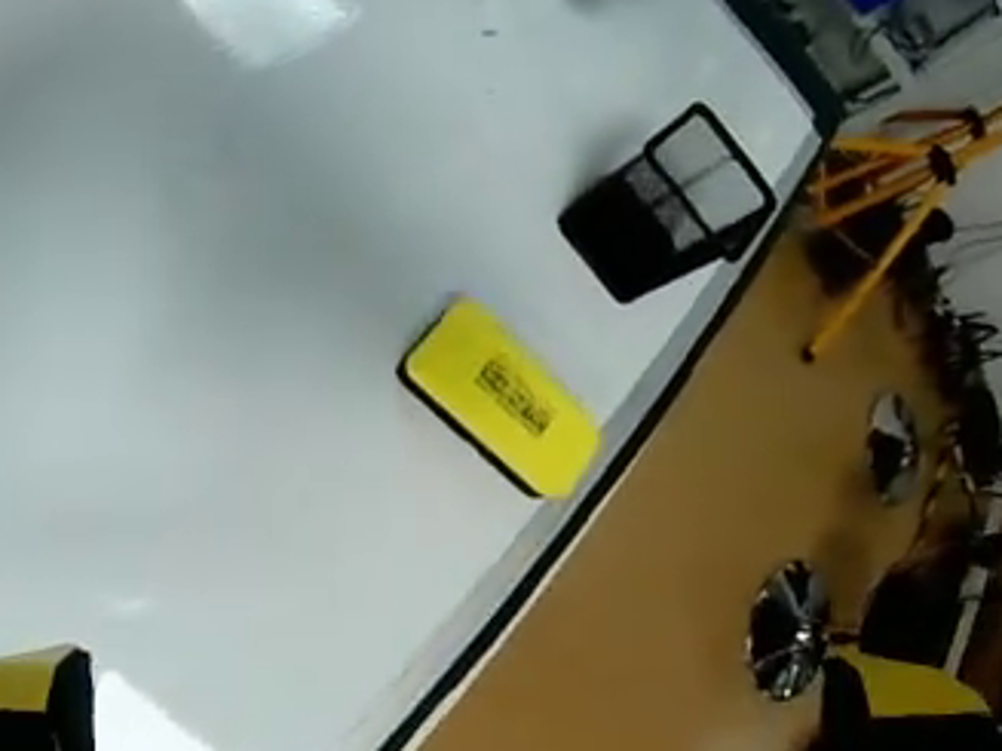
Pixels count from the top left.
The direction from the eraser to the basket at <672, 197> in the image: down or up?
up
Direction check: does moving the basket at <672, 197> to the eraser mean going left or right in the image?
left
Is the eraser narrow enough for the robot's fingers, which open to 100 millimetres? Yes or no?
Yes.
